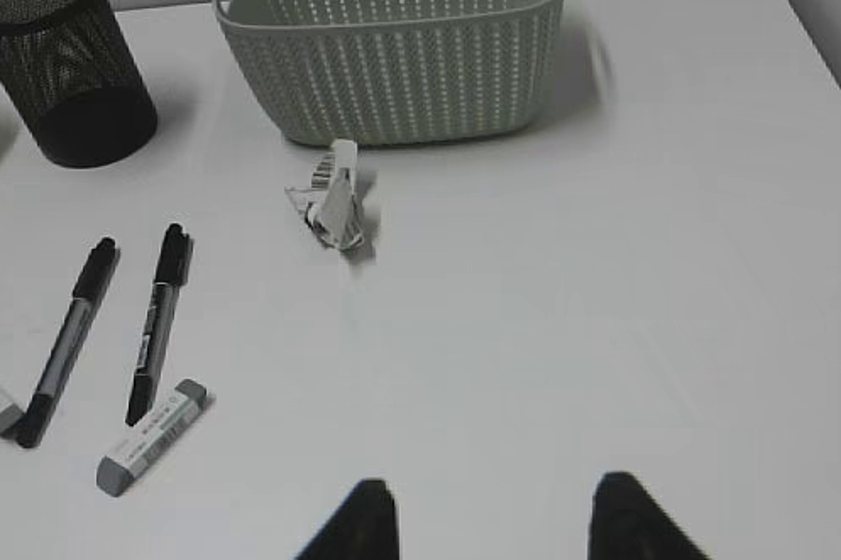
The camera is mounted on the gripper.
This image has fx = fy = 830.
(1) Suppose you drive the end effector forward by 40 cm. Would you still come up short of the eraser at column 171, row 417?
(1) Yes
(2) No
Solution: (2)
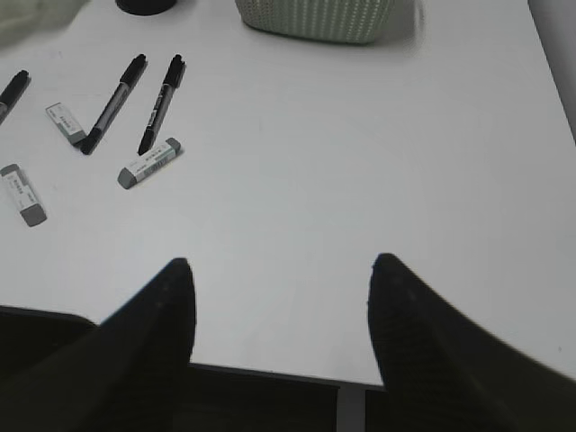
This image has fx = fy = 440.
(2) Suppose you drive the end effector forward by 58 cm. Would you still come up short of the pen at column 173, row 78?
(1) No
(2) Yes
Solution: (1)
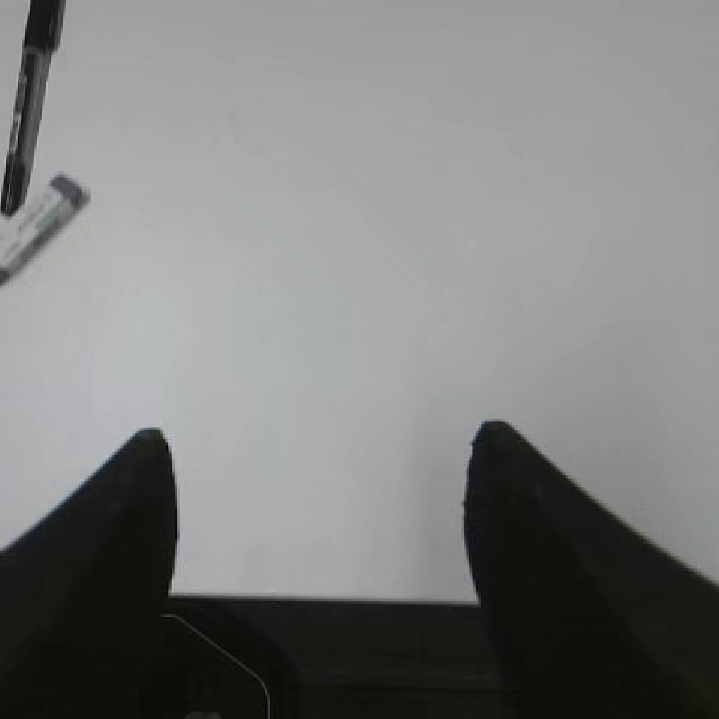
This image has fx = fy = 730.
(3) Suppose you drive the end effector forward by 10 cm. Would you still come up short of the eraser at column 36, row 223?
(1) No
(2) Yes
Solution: (2)
